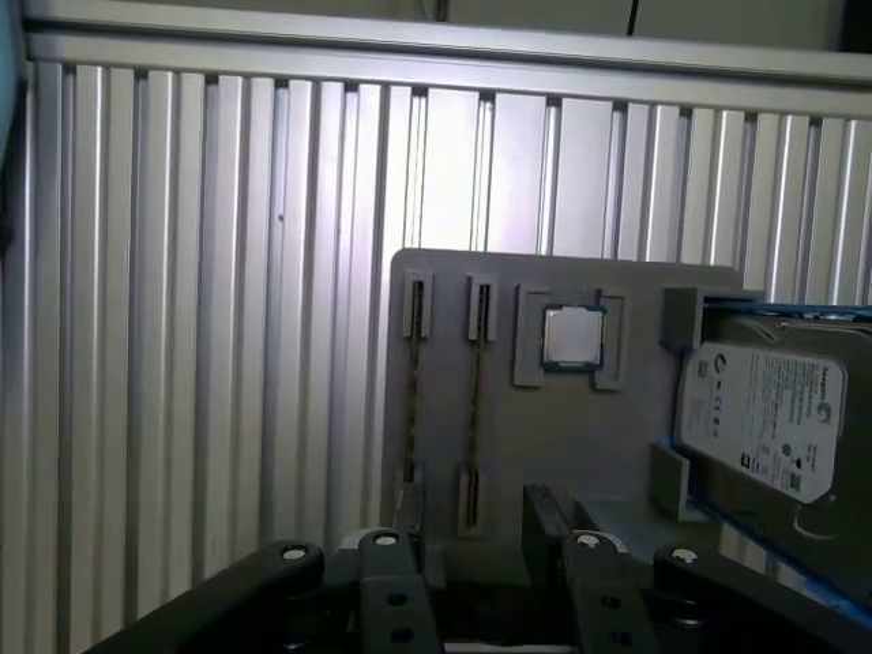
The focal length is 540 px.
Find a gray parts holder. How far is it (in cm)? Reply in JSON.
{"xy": [500, 423], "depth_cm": 31.5}
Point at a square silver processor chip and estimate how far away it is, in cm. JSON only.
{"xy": [574, 327], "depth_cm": 30.2}
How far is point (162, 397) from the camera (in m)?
0.316
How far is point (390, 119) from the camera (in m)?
0.310
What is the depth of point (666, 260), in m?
0.320
